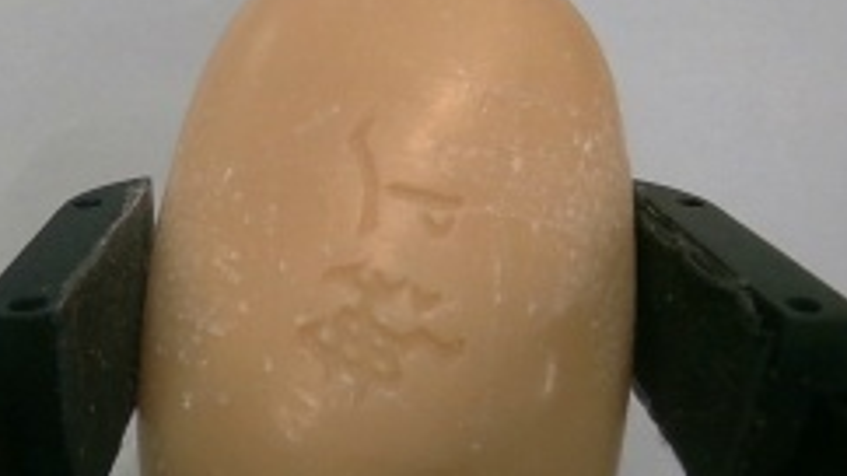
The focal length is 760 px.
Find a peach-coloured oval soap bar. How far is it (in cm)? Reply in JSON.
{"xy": [386, 348], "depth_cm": 7.9}
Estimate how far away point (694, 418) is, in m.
0.085
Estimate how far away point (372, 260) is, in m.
0.081
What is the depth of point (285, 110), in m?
0.090
